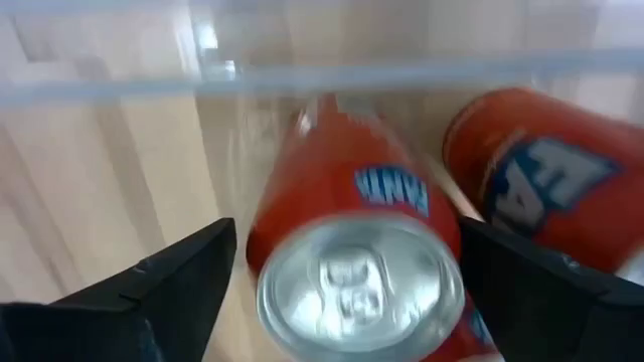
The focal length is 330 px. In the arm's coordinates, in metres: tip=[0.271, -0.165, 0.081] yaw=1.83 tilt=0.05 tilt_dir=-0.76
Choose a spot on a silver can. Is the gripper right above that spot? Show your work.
Silver can: at (360, 295)
Where the gripper would land: (351, 236)
Error right in the picture ≈ 0.002 m
Error up in the picture ≈ -0.004 m
Picture right, in the arm's axes = (cos(yaw), sin(yaw)) = (cos(1.83), sin(1.83)) = (-0.256, 0.967)
Picture up, in the arm's axes = (-sin(yaw), cos(yaw)) = (-0.967, -0.256)
Move = error right × picture right + error up × picture up = 0.002 × (-0.256, 0.967) + (-0.004) × (-0.967, -0.256) = (0.003, 0.003) m
Target = tip + move = (0.271, -0.165) + (0.003, 0.003) = (0.274, -0.162) m
Length of the move = √(0.003² + 0.003²) = 0.004 m
Lined up (within 0.02 m)? 0.004 < 0.02, so yes
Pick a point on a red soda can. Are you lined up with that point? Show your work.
Red soda can: at (544, 159)
Where the gripper would land: (351, 236)
Error right in the picture ≈ 0.069 m
Error up in the picture ≈ 0.022 m
Picture right, in the arm's axes = (cos(yaw), sin(yaw)) = (cos(1.83), sin(1.83)) = (-0.256, 0.967)
Picture up, in the arm's axes = (-sin(yaw), cos(yaw)) = (-0.967, -0.256)
Move = error right × picture right + error up × picture up = 0.069 × (-0.256, 0.967) + 0.022 × (-0.967, -0.256) = (-0.039, 0.061) m
Target = tip + move = (0.271, -0.165) + (-0.039, 0.061) = (0.232, -0.104) m
Length of the move = √((-0.039)² + 0.061²) = 0.072 m
Lined up (within 0.02 m)? 0.072 ≥ 0.02, so no
